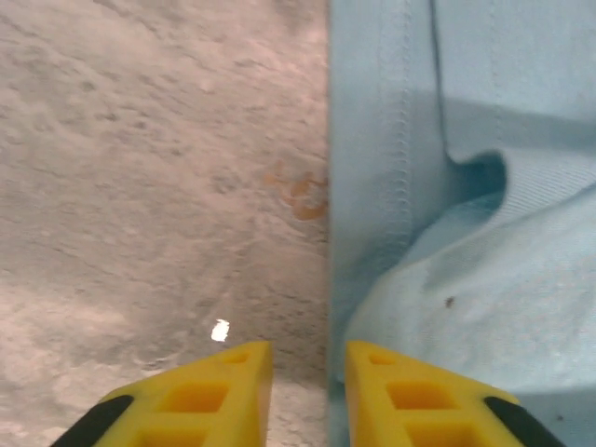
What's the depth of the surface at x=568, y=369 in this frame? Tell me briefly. Seen from the camera, the surface at x=568, y=369 lies at a depth of 3.9 in.
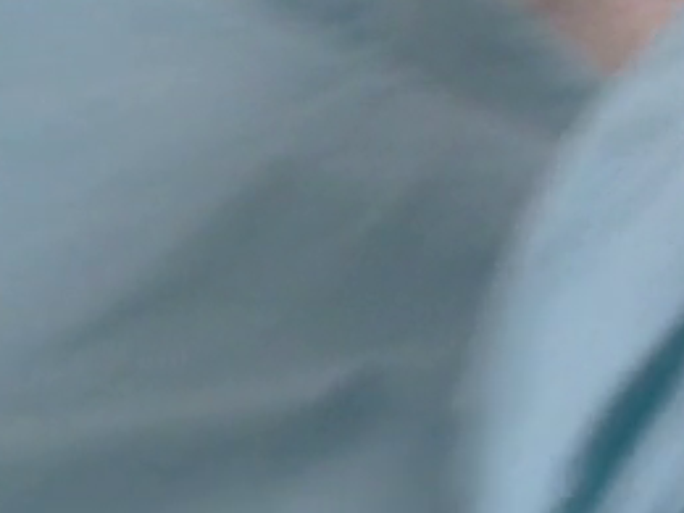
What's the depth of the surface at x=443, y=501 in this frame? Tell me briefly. Seen from the camera, the surface at x=443, y=501 lies at a depth of 10.9 in.
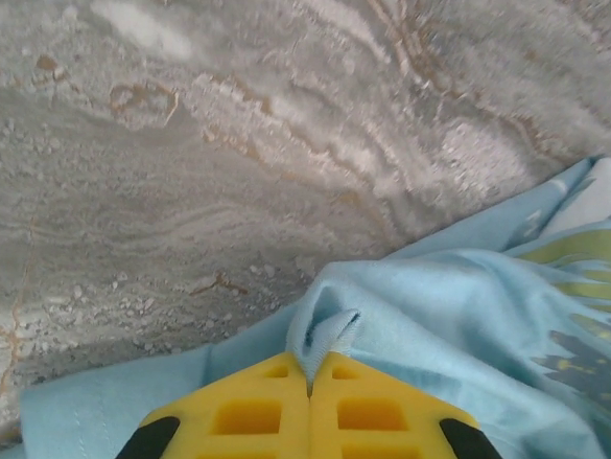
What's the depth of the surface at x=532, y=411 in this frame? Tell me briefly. Seen from the camera, the surface at x=532, y=411 lies at a depth of 6.1 in.
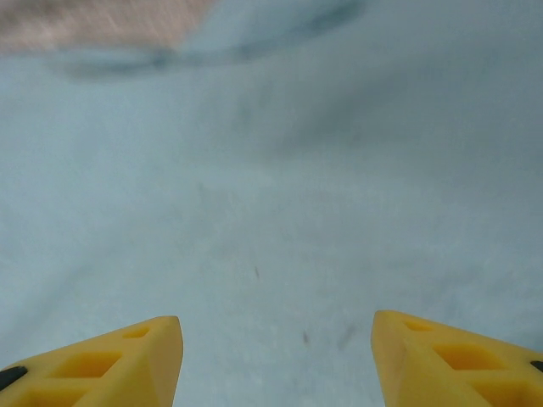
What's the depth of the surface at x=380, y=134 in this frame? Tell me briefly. Seen from the camera, the surface at x=380, y=134 lies at a depth of 7.4 in.
